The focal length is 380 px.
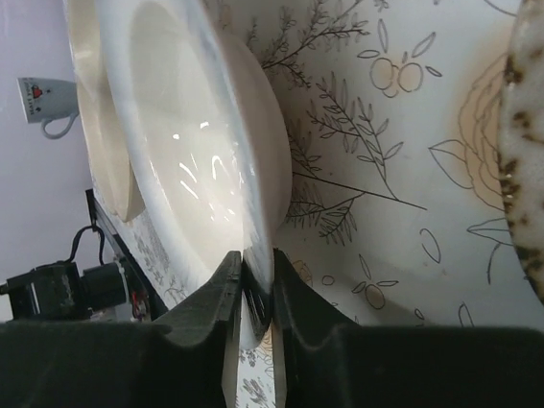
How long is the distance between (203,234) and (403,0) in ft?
0.474

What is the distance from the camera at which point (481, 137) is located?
0.096 metres

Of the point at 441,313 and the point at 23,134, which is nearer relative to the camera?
the point at 441,313

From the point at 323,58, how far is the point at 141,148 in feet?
0.443

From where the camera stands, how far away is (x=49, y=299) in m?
0.453

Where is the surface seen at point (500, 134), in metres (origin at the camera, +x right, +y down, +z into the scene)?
(0.048, -0.014, 0.080)

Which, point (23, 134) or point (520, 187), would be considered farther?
point (23, 134)

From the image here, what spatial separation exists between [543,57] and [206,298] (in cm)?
8.8

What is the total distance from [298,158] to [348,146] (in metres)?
0.030

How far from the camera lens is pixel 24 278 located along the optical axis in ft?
1.486

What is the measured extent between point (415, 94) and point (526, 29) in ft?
0.119

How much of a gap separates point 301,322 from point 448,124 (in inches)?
2.61

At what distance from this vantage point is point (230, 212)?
196 millimetres

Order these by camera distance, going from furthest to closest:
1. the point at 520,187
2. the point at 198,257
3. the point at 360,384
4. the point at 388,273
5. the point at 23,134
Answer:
1. the point at 23,134
2. the point at 198,257
3. the point at 388,273
4. the point at 520,187
5. the point at 360,384

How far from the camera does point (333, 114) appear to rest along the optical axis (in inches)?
5.45

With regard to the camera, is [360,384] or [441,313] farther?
[441,313]

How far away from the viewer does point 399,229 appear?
0.123 m

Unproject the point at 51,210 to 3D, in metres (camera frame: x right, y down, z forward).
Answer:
(-0.441, 0.013, 0.736)

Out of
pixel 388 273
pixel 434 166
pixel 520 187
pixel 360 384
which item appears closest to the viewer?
pixel 360 384

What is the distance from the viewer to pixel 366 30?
0.119m

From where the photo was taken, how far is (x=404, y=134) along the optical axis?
11.5 centimetres

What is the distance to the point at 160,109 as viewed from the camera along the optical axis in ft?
0.700

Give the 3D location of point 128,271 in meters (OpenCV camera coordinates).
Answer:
(-0.201, 0.094, 0.517)
